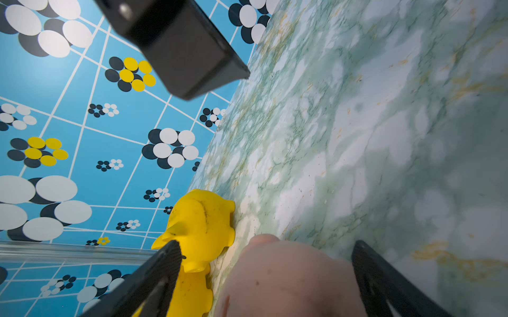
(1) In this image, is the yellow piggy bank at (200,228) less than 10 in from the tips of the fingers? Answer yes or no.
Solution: Yes
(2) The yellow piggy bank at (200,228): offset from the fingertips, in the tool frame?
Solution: Left: 3.5 in, then down: 4.7 in, then forward: 4.5 in
